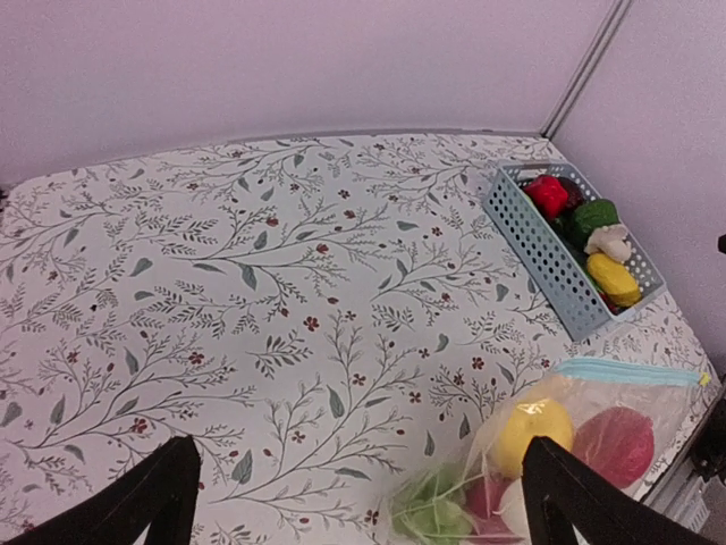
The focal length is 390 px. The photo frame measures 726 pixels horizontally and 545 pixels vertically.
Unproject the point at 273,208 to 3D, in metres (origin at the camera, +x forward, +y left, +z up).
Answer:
(0.497, 0.112, 0.078)

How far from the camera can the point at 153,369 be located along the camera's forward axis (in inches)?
13.30

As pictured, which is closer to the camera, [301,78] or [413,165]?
[301,78]

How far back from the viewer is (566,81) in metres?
0.76

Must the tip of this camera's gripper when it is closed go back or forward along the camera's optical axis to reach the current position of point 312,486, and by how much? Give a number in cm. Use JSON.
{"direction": "forward", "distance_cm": 21.8}

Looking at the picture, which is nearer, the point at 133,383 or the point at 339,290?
the point at 133,383

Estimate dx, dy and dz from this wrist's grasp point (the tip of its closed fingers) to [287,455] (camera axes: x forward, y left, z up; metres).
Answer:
(0.231, 0.067, -0.122)

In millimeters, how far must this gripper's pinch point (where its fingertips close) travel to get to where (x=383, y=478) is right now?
280

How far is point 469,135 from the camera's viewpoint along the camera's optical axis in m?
0.74

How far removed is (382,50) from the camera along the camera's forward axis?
54.9cm

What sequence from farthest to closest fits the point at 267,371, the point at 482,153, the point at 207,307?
the point at 482,153 → the point at 207,307 → the point at 267,371

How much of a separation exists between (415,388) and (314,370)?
4.27 inches

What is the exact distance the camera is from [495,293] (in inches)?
19.70

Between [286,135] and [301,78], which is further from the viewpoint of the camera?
[286,135]

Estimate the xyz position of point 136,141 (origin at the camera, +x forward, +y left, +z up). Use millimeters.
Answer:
(496, 335, 190)

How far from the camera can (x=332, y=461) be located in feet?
1.08

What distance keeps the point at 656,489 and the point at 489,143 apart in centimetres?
69.7

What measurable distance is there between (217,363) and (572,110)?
3.135 ft

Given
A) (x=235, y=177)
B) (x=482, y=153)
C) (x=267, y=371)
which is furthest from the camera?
(x=482, y=153)

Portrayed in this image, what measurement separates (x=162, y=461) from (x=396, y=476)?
0.31m

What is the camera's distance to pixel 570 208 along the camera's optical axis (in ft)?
1.87

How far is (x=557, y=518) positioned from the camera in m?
0.08

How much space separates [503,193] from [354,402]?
1.239ft

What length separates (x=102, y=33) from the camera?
1.143 ft

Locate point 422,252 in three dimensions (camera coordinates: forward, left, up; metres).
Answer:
(0.513, -0.085, 0.020)

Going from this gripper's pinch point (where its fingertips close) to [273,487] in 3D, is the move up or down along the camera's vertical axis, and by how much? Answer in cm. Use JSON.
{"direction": "down", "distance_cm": 14.5}

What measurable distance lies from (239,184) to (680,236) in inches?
34.01
